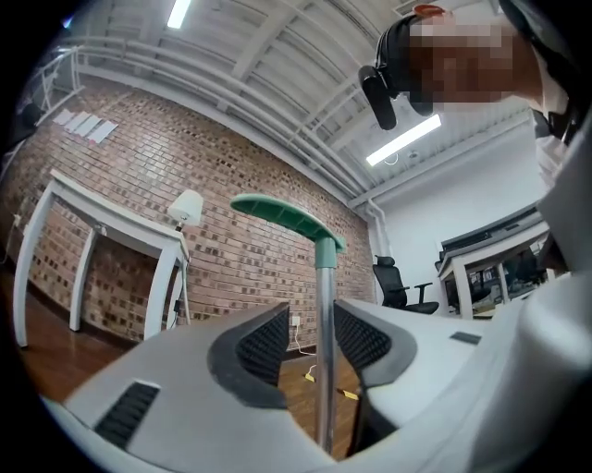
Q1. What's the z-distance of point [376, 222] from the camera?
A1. About 2.65m.

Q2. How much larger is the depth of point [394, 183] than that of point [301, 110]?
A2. About 0.45m.

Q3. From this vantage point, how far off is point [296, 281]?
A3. About 1.35m.

